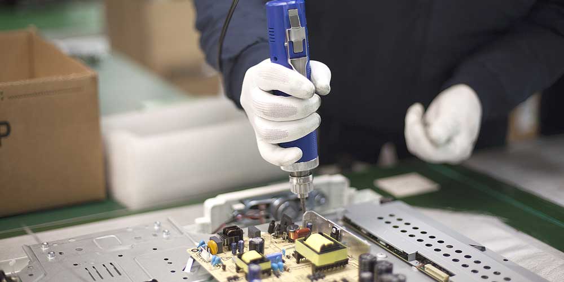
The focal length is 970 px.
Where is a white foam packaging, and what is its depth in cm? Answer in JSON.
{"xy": [181, 153], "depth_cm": 127.5}
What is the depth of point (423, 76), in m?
1.406
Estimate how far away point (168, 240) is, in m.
1.086
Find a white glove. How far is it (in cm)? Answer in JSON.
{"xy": [283, 109], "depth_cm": 101.6}
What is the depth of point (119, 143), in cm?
127.0
